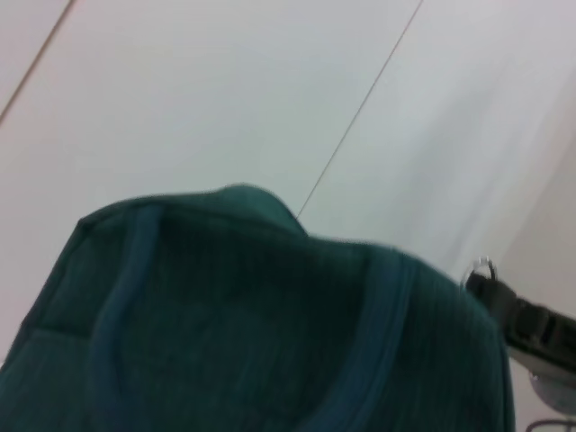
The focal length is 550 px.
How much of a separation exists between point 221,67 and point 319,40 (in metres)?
0.127

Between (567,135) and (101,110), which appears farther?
(567,135)

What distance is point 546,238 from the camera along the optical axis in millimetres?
1537

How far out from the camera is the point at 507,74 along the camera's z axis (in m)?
0.953

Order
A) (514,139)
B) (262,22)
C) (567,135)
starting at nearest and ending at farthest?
1. (262,22)
2. (514,139)
3. (567,135)

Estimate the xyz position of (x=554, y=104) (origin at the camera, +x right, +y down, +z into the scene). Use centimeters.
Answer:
(61.3, -25.6, 124.6)

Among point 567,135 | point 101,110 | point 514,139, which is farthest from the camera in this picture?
point 567,135

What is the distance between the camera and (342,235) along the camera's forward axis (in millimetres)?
760

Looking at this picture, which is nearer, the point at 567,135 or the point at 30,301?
the point at 30,301

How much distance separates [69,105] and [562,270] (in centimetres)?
145.6

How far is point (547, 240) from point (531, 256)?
0.060m

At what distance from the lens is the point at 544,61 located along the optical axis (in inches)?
41.91

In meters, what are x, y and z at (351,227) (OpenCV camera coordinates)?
(0.097, 0.012, 0.768)

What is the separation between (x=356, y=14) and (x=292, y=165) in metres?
0.170

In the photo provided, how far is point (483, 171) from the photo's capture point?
107.7 centimetres

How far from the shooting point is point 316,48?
0.550m

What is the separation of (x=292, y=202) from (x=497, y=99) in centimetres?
53.1

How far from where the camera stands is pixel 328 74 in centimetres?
58.3

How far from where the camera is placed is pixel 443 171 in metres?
0.927

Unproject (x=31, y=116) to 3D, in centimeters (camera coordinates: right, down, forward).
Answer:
(-16.7, -6.8, 37.0)

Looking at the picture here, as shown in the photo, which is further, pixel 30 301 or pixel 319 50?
pixel 319 50

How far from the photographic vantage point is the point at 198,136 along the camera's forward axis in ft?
1.587

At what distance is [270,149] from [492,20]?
0.468 m
